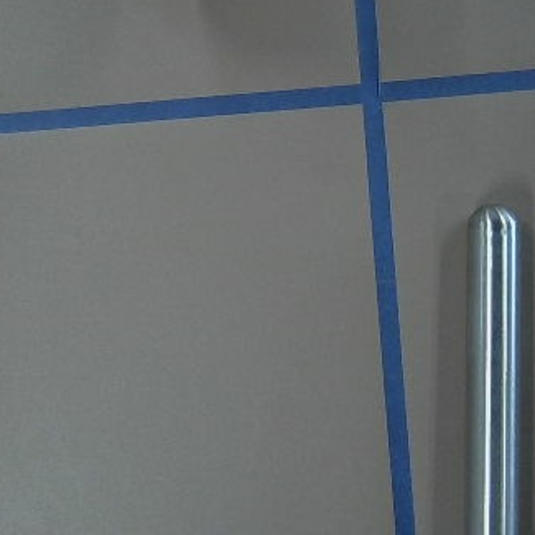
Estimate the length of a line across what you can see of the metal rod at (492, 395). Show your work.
Physical size ≈ 2.2 cm
Opposite edges: (467, 395), (517, 396)
Apparent size = sqrt((517 - 467)^2 + (396 - 395)^2) = 50 px
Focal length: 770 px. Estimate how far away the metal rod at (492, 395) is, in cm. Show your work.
Depth = focal length * physical size / apparent size = 770 * 2.2 / 50 = 33.9 cm
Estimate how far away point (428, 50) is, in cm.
37.6
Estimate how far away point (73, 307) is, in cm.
38.5
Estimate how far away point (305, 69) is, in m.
0.379
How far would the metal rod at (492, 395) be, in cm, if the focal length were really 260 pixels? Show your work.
Depth = focal length * physical size / apparent size = 260 * 2.2 / 50 = 11.4 cm
